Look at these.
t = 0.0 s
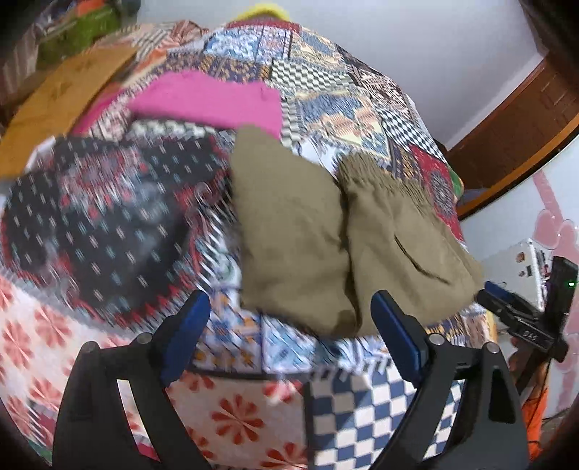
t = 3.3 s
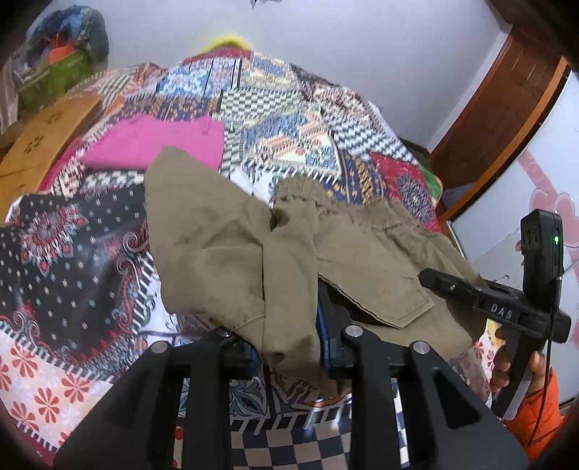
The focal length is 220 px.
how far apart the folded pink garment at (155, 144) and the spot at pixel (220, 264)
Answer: About 29.9 cm.
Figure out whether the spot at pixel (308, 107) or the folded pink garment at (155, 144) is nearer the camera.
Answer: The folded pink garment at (155, 144).
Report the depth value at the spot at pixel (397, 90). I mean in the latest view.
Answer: About 141.2 cm.
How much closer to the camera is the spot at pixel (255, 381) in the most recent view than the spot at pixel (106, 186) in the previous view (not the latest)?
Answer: 2.6 cm.
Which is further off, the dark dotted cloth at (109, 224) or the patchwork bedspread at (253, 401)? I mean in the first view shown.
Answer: The dark dotted cloth.
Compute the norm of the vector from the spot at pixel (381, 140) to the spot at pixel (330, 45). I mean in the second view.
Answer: About 123.4 cm.
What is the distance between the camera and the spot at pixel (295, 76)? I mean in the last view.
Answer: About 55.3 cm.
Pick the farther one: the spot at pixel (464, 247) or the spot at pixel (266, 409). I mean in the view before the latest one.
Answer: The spot at pixel (464, 247).
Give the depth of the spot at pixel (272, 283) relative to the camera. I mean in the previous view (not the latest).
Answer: About 14.5 cm.
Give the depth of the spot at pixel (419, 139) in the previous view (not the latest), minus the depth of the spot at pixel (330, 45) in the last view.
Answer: -65.4 cm.
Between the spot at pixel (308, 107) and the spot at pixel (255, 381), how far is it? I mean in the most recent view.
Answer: About 46.4 cm.
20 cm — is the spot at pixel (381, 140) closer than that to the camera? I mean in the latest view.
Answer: No.
